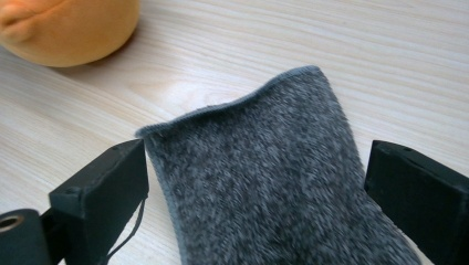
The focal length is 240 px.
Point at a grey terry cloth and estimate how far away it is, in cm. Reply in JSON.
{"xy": [254, 157], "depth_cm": 15.6}
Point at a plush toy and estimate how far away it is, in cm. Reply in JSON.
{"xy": [61, 33], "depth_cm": 18.2}
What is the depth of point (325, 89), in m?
0.17
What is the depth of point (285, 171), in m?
0.15
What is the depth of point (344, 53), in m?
0.22
